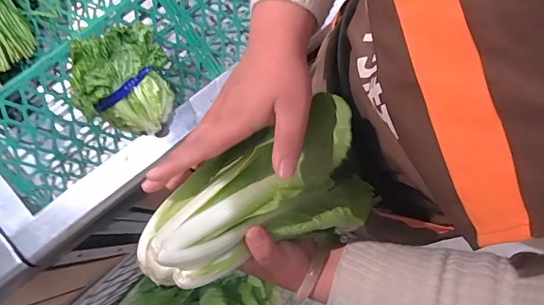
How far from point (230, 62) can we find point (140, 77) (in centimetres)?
18.9

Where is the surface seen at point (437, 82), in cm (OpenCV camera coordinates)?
(10.3, -4.4, 25.0)

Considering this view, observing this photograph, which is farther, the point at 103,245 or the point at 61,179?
the point at 103,245

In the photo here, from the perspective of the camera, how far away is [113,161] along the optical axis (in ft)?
2.10

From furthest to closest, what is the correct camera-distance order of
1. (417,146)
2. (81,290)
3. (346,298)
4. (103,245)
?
(81,290) → (103,245) → (346,298) → (417,146)

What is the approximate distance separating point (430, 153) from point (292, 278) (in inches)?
7.95

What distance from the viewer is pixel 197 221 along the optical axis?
319 mm

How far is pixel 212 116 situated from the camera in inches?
13.13

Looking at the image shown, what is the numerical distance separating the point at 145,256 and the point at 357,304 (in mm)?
215

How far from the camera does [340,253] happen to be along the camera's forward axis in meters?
0.42

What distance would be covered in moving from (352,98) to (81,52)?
1.252ft

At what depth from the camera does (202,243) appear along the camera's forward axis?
1.044ft

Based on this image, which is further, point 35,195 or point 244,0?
point 244,0

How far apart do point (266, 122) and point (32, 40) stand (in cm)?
55.0

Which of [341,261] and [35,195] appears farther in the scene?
[35,195]

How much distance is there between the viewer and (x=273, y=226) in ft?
1.21

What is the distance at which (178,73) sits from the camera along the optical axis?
705mm

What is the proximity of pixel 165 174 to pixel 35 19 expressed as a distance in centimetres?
54.2

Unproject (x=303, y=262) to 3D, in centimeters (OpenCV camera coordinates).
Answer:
(3.2, 11.2, 40.2)

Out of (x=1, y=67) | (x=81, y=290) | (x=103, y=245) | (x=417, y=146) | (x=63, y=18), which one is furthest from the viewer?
(x=81, y=290)

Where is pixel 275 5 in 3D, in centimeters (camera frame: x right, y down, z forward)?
(0.3, -12.4, 33.5)

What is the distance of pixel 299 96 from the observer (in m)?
0.32

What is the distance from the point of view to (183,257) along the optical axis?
0.31 m
